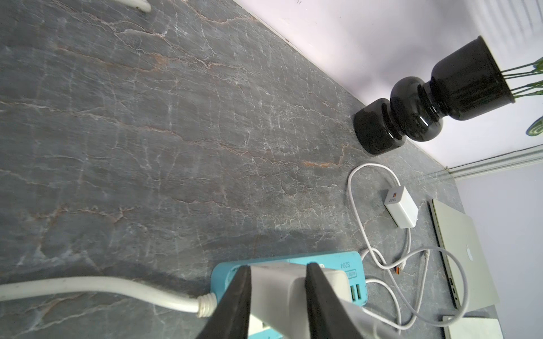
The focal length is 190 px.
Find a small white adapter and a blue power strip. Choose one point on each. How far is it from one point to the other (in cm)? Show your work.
Small white adapter: pixel (400, 205), depth ≈ 32.0 cm
Blue power strip: pixel (346, 262), depth ≈ 19.2 cm
Gap across the image ≈ 14.3 cm
Depth gap = 32.0 - 19.2 = 12.8 cm
Distance = √(gap across the image² + depth gap²) = √(14.3² + 12.8²) = 19.2 cm
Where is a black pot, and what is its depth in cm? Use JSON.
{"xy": [466, 89], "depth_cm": 24.4}
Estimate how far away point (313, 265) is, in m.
0.084
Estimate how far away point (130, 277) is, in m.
0.127
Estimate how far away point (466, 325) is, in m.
0.353
